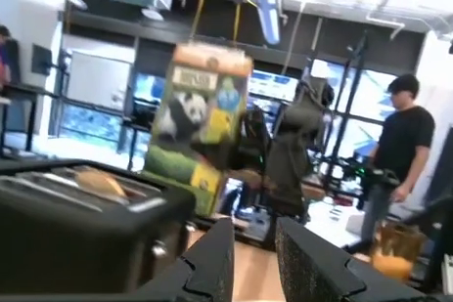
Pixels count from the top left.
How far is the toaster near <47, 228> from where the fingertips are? 254mm
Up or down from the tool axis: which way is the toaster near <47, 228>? down
